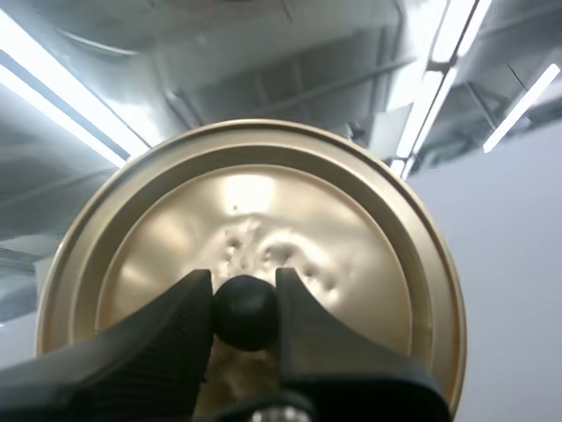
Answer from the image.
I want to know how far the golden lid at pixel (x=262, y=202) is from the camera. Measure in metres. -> Approximately 0.159m
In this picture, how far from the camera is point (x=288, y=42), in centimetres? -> Approximately 161.1cm
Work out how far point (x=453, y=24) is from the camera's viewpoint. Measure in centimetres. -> Approximately 153.5cm
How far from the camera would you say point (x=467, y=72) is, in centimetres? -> Approximately 202.6cm
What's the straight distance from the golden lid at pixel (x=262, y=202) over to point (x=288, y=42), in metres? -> Approximately 1.654m
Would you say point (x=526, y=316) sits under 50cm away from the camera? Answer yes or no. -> Yes
